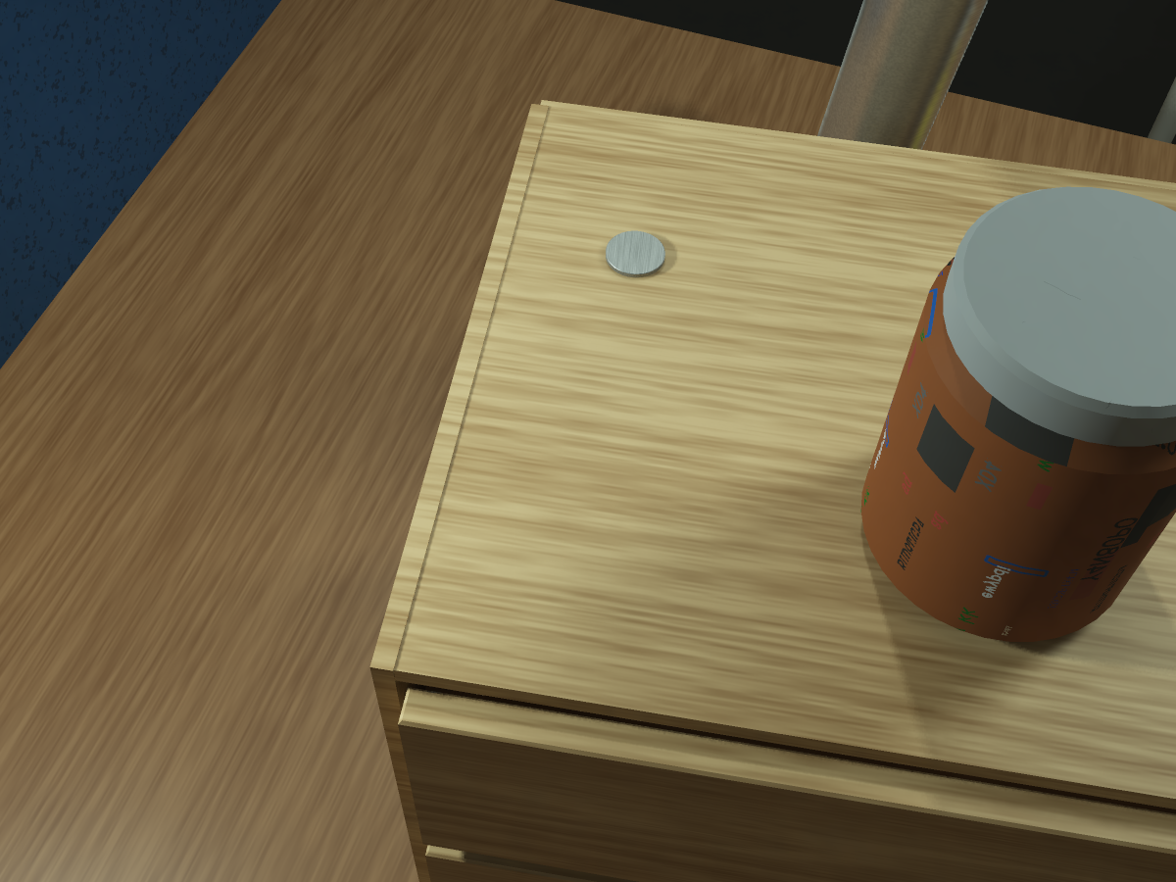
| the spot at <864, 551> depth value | 42 cm |
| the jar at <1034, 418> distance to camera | 33 cm |
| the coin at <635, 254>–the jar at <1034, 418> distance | 20 cm |
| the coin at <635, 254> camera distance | 49 cm |
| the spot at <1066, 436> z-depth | 33 cm |
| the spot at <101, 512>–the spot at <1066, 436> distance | 65 cm |
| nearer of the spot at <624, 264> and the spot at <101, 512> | The spot at <624, 264> |
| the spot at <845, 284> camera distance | 49 cm |
